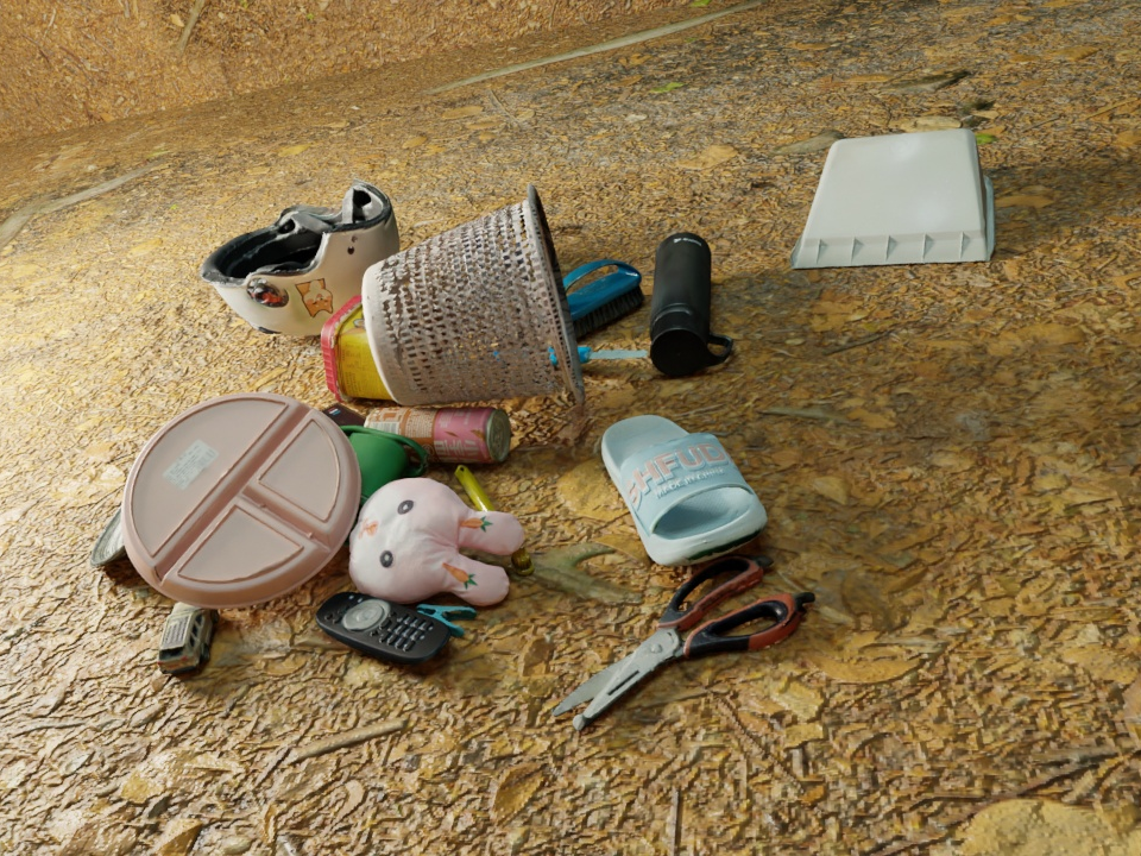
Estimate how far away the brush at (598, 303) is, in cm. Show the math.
Opposite edges: (569, 310), (639, 272)
Real size parallel to the image plane ≈ 9.6 cm
Size in the image = √((639 − 569)² + (310 − 272)²) = 80 px
Focal length ≈ 1090 px
Distance = focal length × real size / size in the image = 1090 × 9.6 / 80 = 130.8 cm
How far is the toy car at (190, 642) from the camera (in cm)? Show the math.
Opposite edges: (194, 606), (178, 674)
Real size parallel to the image plane ≈ 6.2 cm
Size in the image = √((194 − 178)² + (674 − 606)²) = 70 px
Distance = focal length × real size / size in the image = 1090 × 6.2 / 70 = 96.5 cm
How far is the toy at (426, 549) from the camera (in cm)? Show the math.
Opposite edges: (349, 539), (524, 538)
Real size parallel to the image plane ≈ 15.4 cm
Size in the image = √((524 − 349)² + (539 − 538)²) = 175 px
Distance = focal length × real size / size in the image = 1090 × 15.4 / 175 = 95.9 cm
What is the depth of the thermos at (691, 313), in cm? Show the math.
Opposite edges: (689, 232), (689, 375)
Real size parallel to the image plane ≈ 16.3 cm
Size in the image = 375 − 232 = 143 px
Distance = focal length × real size / size in the image = 1090 × 16.3 / 143 = 124.2 cm
